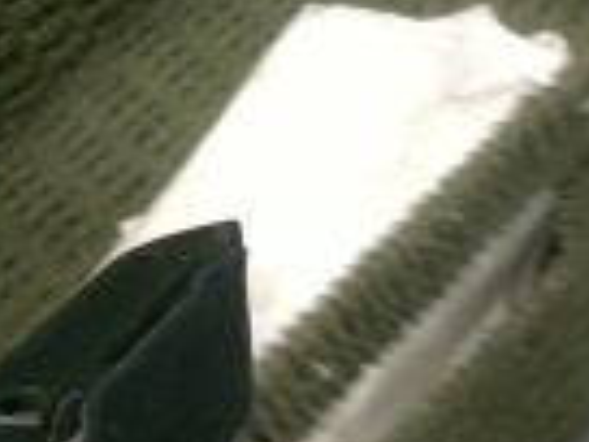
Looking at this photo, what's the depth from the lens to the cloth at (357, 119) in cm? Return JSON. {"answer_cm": 28.9}
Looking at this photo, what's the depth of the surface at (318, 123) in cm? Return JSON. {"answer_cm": 29.7}
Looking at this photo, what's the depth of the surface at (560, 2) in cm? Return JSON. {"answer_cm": 33.5}
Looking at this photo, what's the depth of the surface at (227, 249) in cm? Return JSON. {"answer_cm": 9.1}
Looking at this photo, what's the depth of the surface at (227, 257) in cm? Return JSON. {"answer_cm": 9.1}
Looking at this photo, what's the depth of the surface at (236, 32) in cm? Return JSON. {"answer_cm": 38.6}
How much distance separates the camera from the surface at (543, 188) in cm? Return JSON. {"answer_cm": 16.6}
